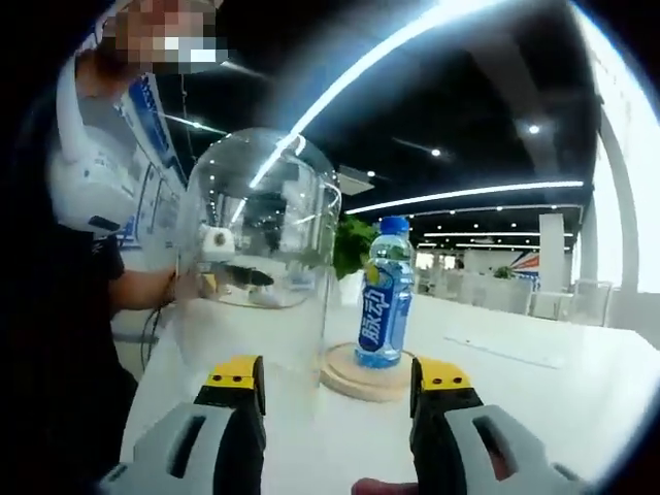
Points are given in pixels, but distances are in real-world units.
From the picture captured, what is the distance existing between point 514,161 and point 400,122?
196.1cm

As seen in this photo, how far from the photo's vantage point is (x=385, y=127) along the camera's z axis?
2.677 meters

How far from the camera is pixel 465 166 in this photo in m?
3.040

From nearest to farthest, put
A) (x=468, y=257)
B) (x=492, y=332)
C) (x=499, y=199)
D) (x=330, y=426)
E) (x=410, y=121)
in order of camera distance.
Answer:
(x=330, y=426) → (x=492, y=332) → (x=410, y=121) → (x=499, y=199) → (x=468, y=257)

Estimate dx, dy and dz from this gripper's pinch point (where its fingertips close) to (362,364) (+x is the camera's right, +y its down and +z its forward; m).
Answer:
(0.021, 0.097, 0.145)

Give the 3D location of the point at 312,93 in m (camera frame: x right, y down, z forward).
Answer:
(-0.318, -1.968, 2.143)

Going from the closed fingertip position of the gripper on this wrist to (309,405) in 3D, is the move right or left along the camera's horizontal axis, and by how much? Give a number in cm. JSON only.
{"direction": "left", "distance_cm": 4.2}

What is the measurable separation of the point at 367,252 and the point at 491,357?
48.0 cm

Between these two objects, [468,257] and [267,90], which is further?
[468,257]

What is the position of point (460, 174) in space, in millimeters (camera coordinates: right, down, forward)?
(2179, -1416, 3307)

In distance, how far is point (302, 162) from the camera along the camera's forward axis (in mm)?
159

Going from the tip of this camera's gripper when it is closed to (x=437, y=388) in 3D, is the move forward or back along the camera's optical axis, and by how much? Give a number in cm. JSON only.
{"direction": "back", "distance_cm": 5.8}

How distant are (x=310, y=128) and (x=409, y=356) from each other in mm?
3363

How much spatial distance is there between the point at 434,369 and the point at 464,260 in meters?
5.664

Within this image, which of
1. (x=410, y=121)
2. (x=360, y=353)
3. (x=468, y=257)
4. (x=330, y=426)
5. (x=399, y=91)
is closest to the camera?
(x=330, y=426)

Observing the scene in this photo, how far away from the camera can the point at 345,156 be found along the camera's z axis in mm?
3569

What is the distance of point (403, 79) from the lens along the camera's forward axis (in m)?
1.755

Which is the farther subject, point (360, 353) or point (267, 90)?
point (267, 90)

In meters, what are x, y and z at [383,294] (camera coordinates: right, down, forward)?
(0.055, 0.051, 0.267)

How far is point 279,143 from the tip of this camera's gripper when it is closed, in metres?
0.152

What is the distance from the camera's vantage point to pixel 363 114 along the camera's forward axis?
8.174 ft

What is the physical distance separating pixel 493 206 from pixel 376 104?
11.487 ft

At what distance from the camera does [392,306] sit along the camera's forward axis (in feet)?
0.865

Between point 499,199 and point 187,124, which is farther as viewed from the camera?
point 499,199

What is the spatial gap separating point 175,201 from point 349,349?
5.126 metres

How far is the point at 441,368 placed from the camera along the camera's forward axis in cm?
8.2

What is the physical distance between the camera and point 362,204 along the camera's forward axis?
17.350 feet
